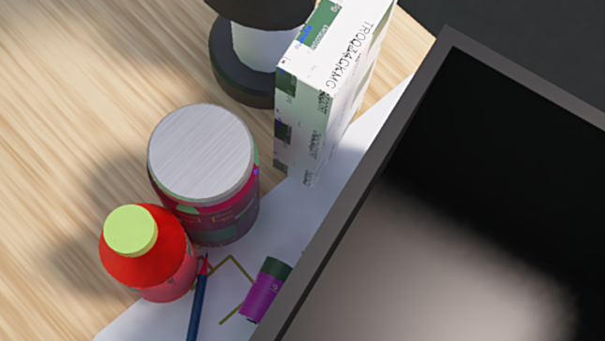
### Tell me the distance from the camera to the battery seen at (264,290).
The distance between the lens and the battery seen at (264,290) is 50.1 cm.

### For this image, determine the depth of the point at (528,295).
The distance from the camera to the point at (528,295) is 53.4 cm.

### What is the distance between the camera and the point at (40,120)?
The estimated depth of the point at (40,120) from the camera is 56.3 cm.

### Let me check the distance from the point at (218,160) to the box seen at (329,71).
The distance from the point at (218,160) to the box seen at (329,71) is 9.4 cm.

